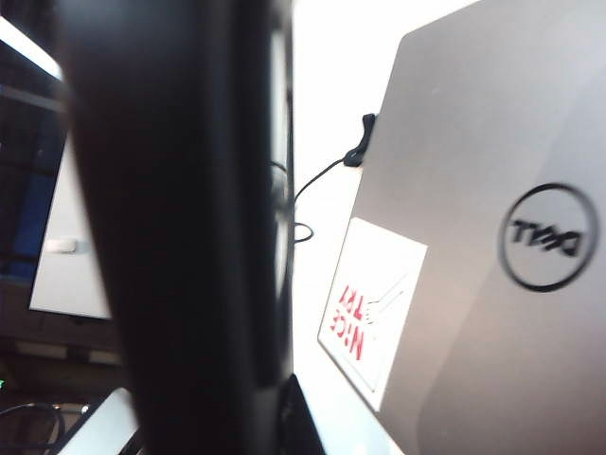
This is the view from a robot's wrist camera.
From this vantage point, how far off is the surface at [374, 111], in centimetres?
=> 35.9 cm
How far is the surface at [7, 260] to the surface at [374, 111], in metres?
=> 4.340 m
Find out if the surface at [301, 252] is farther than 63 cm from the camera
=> no
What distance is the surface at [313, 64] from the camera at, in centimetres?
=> 56.9 cm
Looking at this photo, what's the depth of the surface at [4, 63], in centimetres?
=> 312.2 cm
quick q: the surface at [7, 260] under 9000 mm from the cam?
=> yes
